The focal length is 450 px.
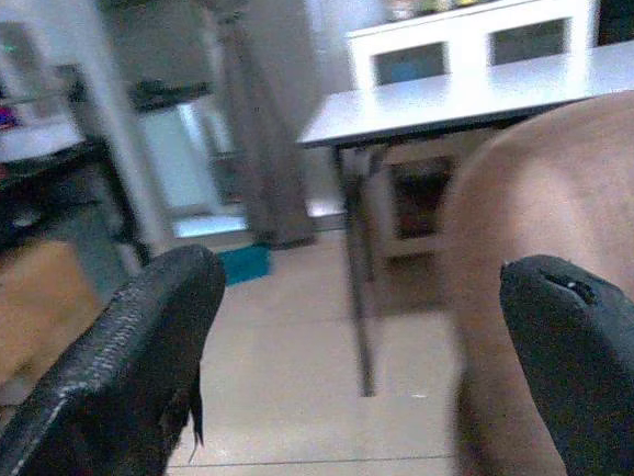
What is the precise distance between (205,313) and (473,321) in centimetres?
43.7

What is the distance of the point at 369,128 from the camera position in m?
0.876

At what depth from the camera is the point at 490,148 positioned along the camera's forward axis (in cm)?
67.1

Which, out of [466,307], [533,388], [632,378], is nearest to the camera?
[632,378]

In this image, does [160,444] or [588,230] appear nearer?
[160,444]

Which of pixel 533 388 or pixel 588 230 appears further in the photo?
pixel 588 230

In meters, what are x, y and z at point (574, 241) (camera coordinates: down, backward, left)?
(0.005, -0.585, -0.339)

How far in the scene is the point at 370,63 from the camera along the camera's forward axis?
1384 millimetres

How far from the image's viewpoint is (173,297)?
7.4 centimetres

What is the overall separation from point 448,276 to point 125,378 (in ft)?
1.632

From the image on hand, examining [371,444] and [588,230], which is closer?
[588,230]

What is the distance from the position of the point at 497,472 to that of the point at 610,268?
0.331 meters

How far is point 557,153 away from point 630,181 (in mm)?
109

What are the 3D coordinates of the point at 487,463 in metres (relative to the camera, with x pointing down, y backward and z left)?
(0.245, -0.485, -0.186)

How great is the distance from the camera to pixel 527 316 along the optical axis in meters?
0.088

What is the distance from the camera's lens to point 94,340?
0.064 meters

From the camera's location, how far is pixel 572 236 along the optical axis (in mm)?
587

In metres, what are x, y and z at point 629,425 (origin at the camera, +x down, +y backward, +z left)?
(0.026, -0.063, -0.044)

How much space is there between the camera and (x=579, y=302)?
0.074 meters

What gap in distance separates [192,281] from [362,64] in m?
1.425

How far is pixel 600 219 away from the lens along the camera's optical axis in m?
0.616

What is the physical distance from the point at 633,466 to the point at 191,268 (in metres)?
0.076

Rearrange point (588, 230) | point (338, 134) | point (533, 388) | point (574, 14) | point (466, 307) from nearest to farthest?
point (533, 388)
point (466, 307)
point (588, 230)
point (338, 134)
point (574, 14)
